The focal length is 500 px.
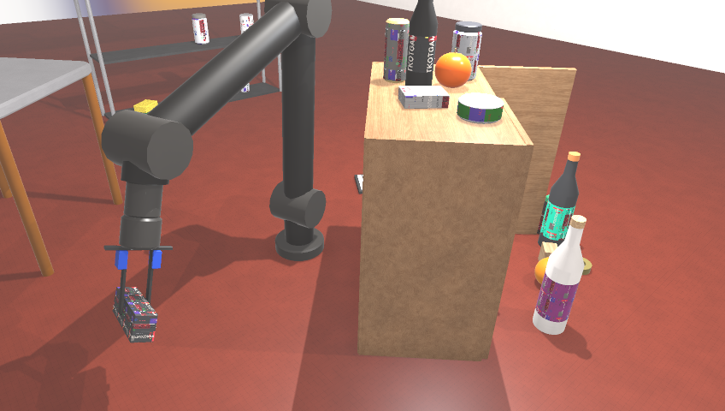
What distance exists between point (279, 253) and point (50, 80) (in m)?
0.738

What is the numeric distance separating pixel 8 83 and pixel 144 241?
699 mm

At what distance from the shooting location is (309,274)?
135.0 cm

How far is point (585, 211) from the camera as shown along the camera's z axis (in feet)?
5.530

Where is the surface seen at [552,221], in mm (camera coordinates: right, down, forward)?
(551, 46, 1435)

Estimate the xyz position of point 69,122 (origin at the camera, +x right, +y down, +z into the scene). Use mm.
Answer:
(-1331, -375, 2252)

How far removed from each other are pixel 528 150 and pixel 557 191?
1.998ft

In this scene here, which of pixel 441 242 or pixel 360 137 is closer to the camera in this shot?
pixel 441 242

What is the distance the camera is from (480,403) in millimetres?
1004

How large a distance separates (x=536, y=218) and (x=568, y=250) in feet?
1.481

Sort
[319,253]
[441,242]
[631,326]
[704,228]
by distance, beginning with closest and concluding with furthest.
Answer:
[441,242] < [631,326] < [319,253] < [704,228]

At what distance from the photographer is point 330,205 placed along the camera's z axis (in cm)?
167.7

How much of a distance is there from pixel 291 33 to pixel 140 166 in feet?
1.482

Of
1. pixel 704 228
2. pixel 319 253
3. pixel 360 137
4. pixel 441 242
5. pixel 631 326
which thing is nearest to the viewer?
pixel 441 242

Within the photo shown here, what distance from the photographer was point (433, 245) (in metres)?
0.950

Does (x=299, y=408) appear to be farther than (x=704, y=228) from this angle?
No

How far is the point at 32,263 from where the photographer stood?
1.358 m

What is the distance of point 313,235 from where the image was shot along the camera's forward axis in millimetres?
1433

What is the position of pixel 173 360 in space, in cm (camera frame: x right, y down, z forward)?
(-41.1, 33.6, 107.9)

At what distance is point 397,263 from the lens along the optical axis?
97.5 centimetres

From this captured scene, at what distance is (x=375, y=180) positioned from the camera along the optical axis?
886 mm

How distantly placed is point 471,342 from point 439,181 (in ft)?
1.315
